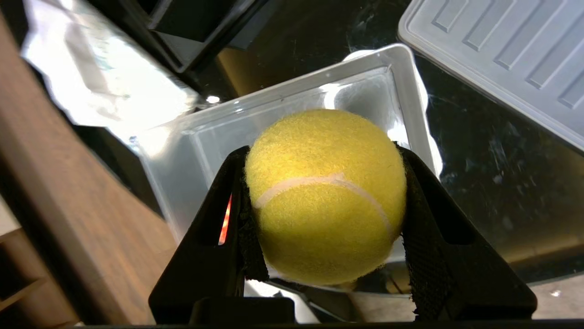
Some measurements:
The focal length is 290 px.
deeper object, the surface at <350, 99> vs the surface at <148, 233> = the surface at <148, 233>
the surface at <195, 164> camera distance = 34.7 centimeters
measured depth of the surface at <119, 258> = 104.3 centimeters
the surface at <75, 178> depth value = 97.6 centimeters
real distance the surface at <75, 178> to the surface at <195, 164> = 87.9 centimeters
